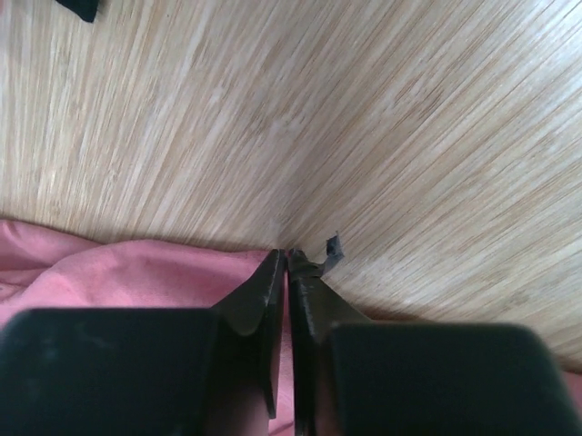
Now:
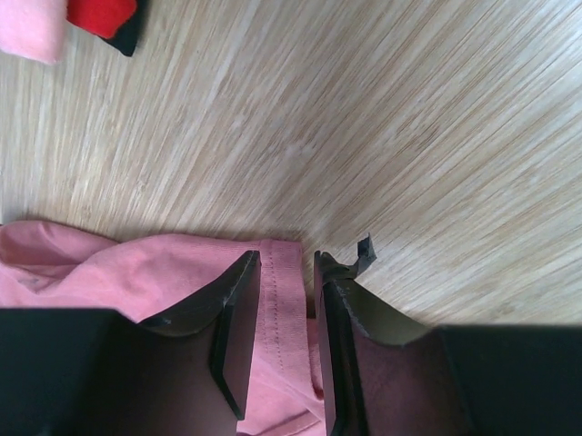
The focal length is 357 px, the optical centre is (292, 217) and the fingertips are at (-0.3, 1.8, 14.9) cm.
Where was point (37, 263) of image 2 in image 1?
[2, 269]
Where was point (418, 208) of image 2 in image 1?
[421, 187]
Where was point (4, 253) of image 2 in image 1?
out of view
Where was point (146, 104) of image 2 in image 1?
[114, 80]
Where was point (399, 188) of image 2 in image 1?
[399, 165]
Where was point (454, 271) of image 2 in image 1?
[461, 257]
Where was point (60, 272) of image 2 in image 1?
[26, 278]
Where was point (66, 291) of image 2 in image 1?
[29, 301]
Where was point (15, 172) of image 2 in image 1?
out of view
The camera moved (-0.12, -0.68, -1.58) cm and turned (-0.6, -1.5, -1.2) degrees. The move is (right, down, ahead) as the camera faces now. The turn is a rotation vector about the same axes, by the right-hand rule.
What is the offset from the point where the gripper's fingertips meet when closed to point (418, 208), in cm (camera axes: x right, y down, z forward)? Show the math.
Same point in image 1: (421, 187)
Lens distortion: small
Without the rotation = (421, 187) rotated by (0.6, 1.5, 1.2) degrees = (432, 186)
Parallax in y = 186 - 208 = -22 px
Pixels from centre = 186 - 217 = -31 px
Depth = (focal length * move down - pixels from centre * move ahead) / parallax = (357 * (-0.68) - (-31) * (-1.58)) / (-22) = (-242.76 - 48.98) / (-22) = -291.74 / (-22) = 13.3 cm
Right of the camera = (x - centre x) * depth / focal length = (418 - 292) * 13.3 / 357 = 4.7 cm
Down from the camera = (y - centre y) * depth / focal length = (208 - 217) * 13.3 / 357 = -0.3 cm
Offset = (right, down, depth) - fingertips = (4.7, -0.3, 13.3) - (-0.3, 1.8, 14.9) = (5.0, -2.1, -1.6) cm
If I closed now, would that point be between the fingertips? no
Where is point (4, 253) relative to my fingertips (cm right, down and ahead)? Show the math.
Same point in image 1: out of view, so can't triangulate
Depth ~ 22.2 cm
Right of the camera ~ -18.2 cm
Down from the camera ~ 2.3 cm
Offset = (right, down, depth) - fingertips = (-18.2, 2.3, 22.2) - (-0.3, 1.8, 14.9) = (-17.9, 0.5, 7.3) cm
If I closed now, would that point be between the fingertips? no
